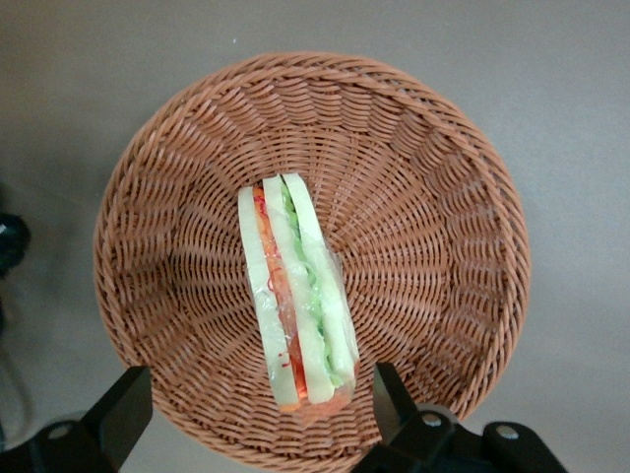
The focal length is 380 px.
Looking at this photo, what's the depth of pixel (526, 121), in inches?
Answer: About 11.0 inches.
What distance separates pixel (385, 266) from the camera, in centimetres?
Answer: I'd estimate 29.3 centimetres.
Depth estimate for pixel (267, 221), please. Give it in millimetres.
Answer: Depth: 245 millimetres.
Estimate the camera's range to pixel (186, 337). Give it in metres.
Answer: That's 0.307 metres.
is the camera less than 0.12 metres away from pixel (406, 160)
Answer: Nope
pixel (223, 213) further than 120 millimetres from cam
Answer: Yep
